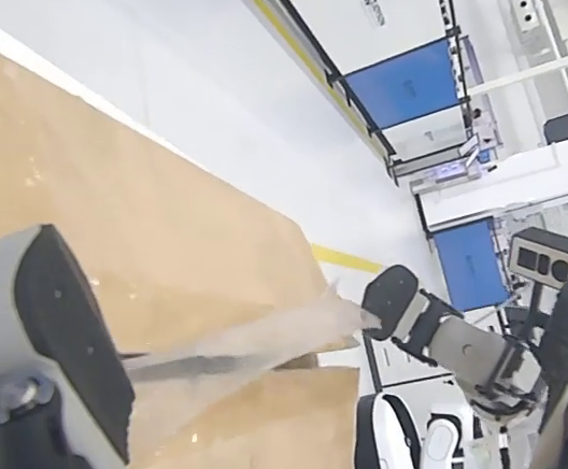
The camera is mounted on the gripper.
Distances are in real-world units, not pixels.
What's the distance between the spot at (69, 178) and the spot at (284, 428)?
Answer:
0.19 metres
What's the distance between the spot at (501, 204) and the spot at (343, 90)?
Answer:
2.31 metres
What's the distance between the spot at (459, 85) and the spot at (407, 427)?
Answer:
2.96 metres
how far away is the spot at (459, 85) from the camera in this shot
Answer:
4.14 metres
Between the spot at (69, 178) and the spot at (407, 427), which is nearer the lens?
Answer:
The spot at (69, 178)
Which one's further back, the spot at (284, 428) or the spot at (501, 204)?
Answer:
The spot at (501, 204)
